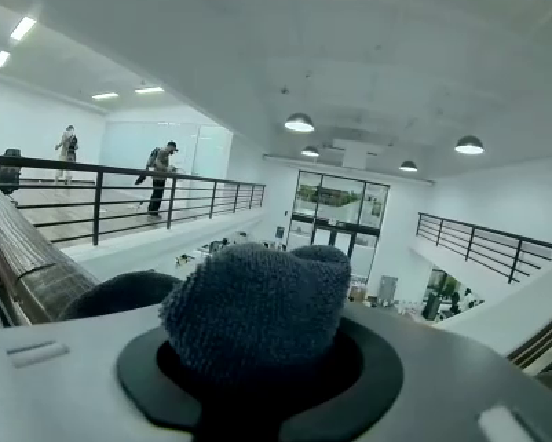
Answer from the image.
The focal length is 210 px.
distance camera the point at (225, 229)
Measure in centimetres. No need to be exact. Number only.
425
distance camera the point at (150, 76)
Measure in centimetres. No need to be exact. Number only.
167
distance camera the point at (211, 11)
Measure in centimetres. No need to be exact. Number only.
189
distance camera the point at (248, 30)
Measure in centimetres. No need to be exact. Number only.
229
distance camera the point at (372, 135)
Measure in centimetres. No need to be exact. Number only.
542
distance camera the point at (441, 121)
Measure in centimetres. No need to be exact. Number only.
359
